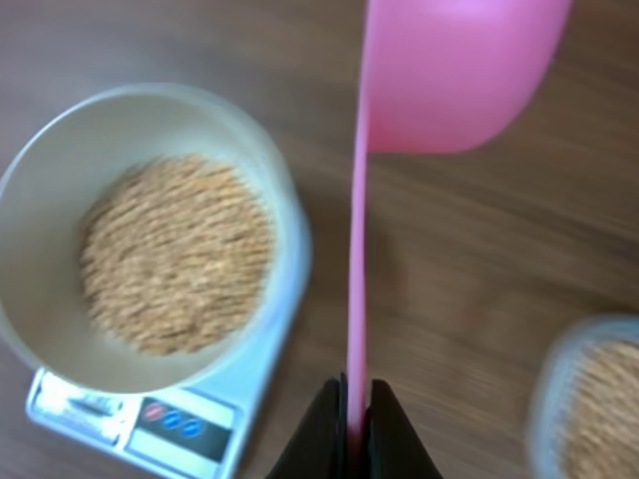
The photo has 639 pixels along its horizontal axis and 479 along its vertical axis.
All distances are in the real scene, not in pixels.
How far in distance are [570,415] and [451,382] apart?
76 millimetres

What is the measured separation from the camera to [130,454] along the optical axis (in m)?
0.331

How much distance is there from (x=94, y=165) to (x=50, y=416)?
0.575 ft

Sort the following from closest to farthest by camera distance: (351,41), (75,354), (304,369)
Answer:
(75,354), (304,369), (351,41)

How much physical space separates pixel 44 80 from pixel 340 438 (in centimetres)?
43.1

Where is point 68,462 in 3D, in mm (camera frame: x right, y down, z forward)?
(-175, 156, 350)

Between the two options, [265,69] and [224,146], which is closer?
[224,146]

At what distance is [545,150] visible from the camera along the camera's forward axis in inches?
13.38

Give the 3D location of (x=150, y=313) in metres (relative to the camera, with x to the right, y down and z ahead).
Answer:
(-0.101, 0.045, 0.297)

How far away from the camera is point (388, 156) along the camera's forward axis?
1.164 ft

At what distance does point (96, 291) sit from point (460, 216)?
0.248m

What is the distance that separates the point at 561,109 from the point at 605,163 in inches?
2.05

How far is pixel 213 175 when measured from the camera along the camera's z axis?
0.316 m

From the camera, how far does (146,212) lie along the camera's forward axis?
30.8cm

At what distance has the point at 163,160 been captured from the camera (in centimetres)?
32.3

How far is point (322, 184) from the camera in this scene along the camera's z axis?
1.173 ft

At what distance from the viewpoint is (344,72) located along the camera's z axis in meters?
0.370

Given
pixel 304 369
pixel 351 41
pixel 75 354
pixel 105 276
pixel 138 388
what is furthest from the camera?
pixel 351 41

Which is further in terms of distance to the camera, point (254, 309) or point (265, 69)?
point (265, 69)

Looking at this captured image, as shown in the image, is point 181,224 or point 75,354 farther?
point 181,224

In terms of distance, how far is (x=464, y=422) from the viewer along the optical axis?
1.047ft

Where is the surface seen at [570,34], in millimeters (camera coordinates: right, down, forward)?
(196, -160, 352)

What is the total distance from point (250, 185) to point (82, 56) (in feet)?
0.681
